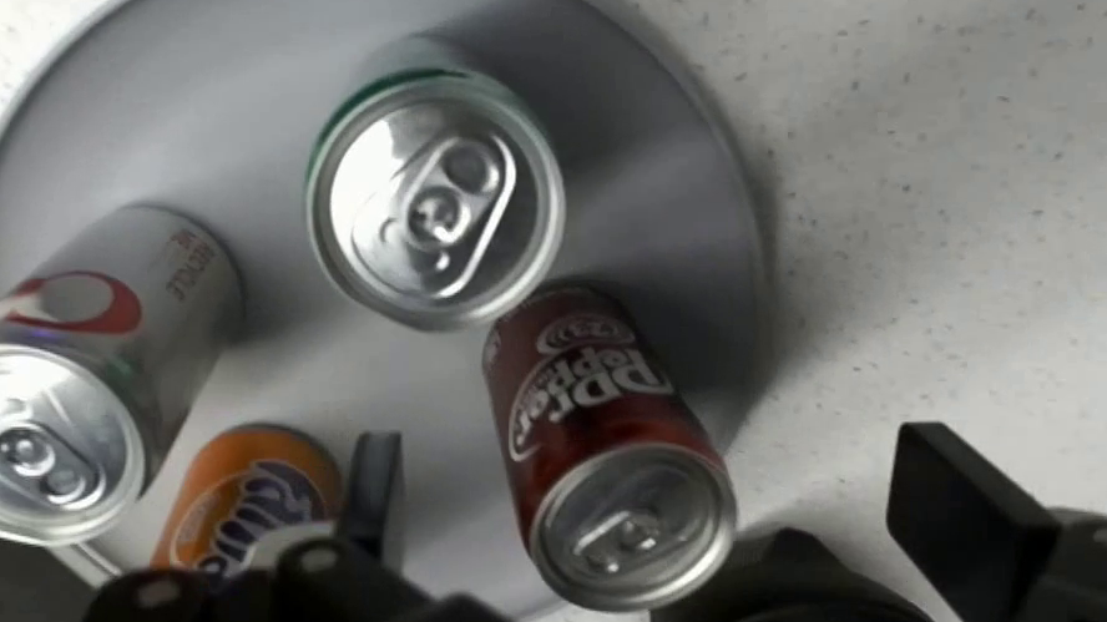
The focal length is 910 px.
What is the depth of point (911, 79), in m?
0.292
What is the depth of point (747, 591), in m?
0.326
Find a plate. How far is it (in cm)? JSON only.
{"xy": [171, 86], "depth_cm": 27.2}
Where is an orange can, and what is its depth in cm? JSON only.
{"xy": [248, 483], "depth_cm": 29.5}
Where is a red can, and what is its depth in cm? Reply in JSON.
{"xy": [586, 410], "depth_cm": 23.6}
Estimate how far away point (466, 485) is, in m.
0.348
